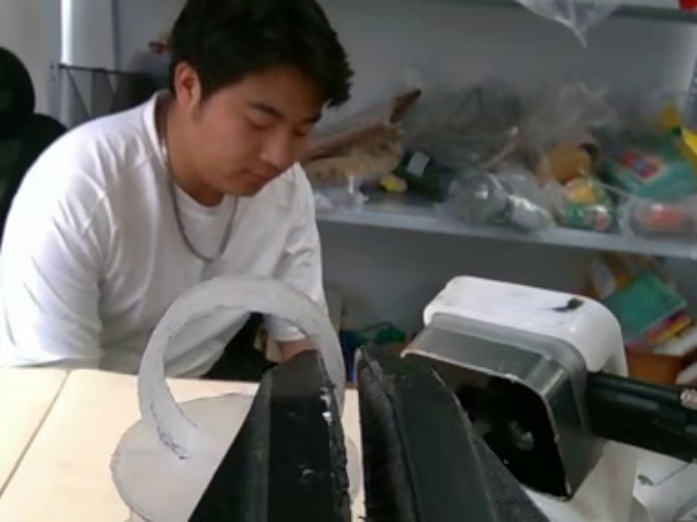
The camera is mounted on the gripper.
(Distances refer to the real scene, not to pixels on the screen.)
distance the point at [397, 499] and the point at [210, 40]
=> The distance is about 78.6 centimetres.
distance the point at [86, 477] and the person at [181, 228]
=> The distance is about 47.5 centimetres.
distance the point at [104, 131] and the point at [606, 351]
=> The distance is about 80.4 centimetres.
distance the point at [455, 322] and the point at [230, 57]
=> The distance is about 67.6 centimetres.
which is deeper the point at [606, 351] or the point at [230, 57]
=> The point at [230, 57] is the farther one.
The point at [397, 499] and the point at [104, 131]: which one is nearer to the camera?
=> Closer: the point at [397, 499]
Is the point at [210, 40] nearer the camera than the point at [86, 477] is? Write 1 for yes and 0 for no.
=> 0
